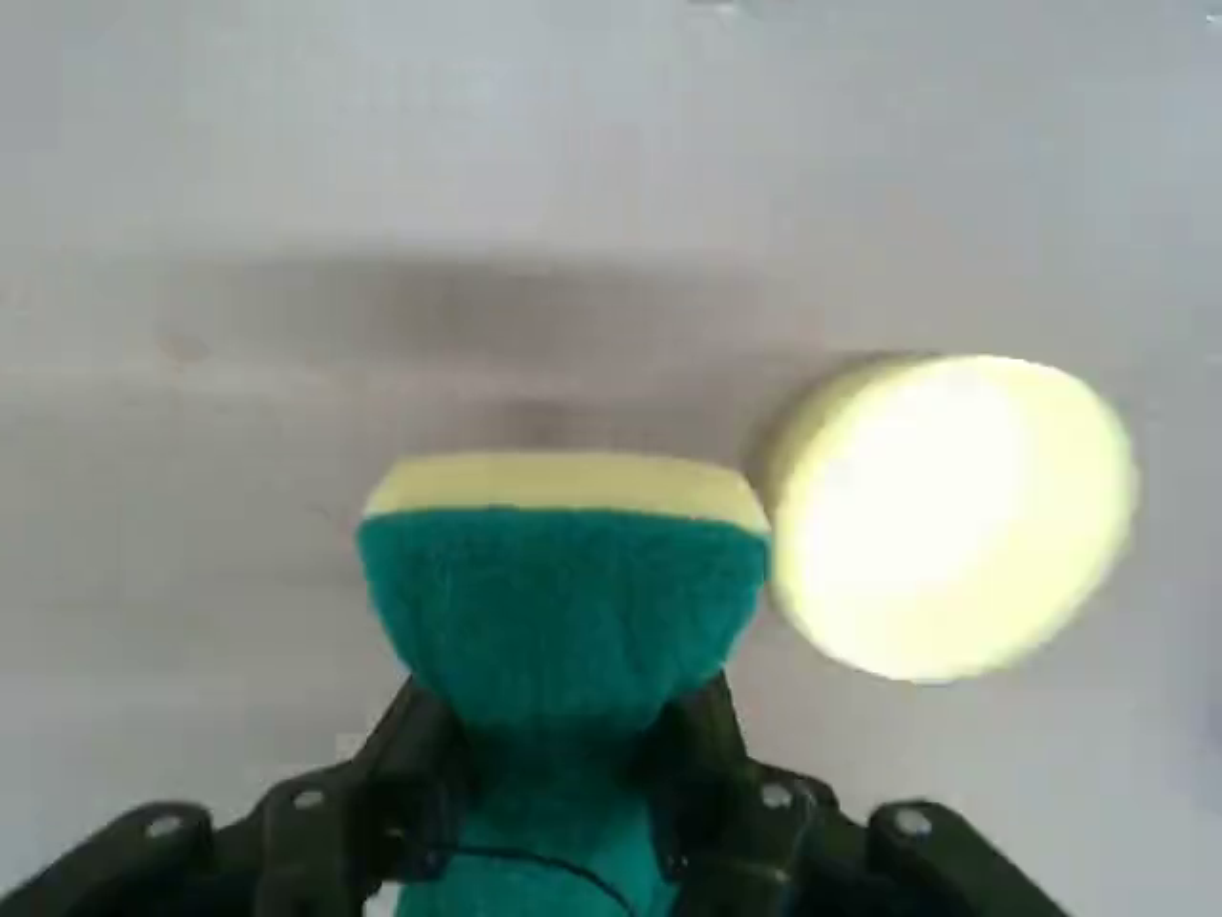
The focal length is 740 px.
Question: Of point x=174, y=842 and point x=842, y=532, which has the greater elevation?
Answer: Point x=174, y=842

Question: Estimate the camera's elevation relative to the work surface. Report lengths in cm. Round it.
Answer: Approx. 24cm

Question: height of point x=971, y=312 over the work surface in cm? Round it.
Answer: Approx. 0cm

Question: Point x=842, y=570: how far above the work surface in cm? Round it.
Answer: Approx. 2cm

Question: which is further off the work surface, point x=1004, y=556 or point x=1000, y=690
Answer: Point x=1004, y=556

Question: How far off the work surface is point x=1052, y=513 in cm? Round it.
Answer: Approx. 3cm

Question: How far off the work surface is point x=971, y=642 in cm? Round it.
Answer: Approx. 4cm

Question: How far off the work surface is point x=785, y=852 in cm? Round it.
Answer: Approx. 18cm

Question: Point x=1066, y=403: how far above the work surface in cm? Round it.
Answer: Approx. 4cm

